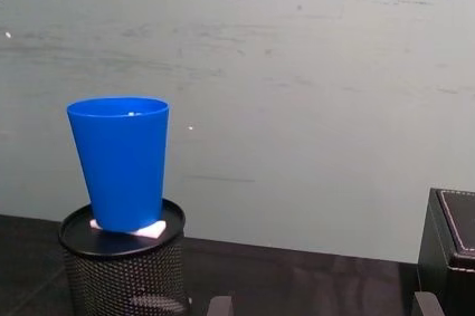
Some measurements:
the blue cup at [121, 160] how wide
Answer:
That'd be about 5.1 centimetres.
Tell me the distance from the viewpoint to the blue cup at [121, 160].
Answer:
I'd say 26.7 centimetres.
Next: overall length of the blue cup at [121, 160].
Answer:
Approximately 9.5 centimetres.
